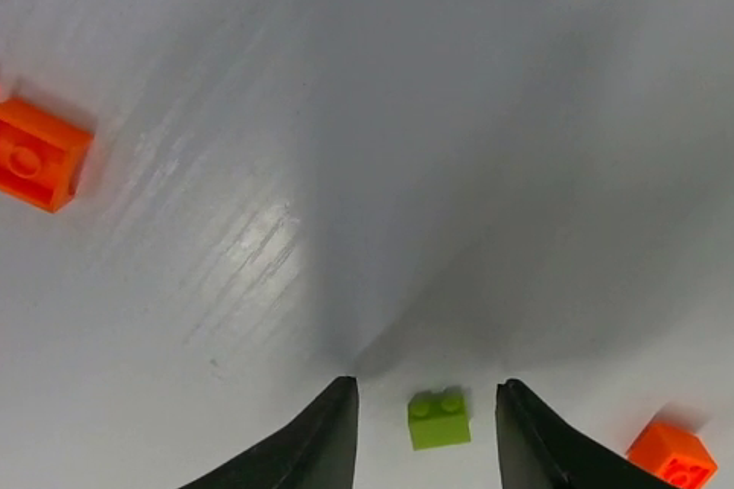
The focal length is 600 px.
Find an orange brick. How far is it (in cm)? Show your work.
Location: (670, 451)
Endpoints: (640, 435), (710, 475)
Apparent size = √((710 − 640)² + (475 − 435)²) = 81 px
True size ≈ 2.1 cm
Distance = focal length × true size ÷ apparent size = 600 × 2.1 ÷ 81 = 15.6 cm
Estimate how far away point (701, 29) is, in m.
0.118
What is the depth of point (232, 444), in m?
0.161
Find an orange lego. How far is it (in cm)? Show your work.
Location: (31, 153)
Endpoints: (12, 194), (48, 113)
Apparent size = √((48 − 12)² + (194 − 113)²) = 89 px
True size ≈ 1.8 cm
Distance = focal length × true size ÷ apparent size = 600 × 1.8 ÷ 89 = 12.1 cm
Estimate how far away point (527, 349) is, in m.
0.153
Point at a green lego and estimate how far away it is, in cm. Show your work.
Location: (436, 413)
Endpoints: (408, 423), (468, 414)
Apparent size = √((468 − 408)² + (423 − 414)²) = 61 px
True size ≈ 1.6 cm
Distance = focal length × true size ÷ apparent size = 600 × 1.6 ÷ 61 = 15.7 cm
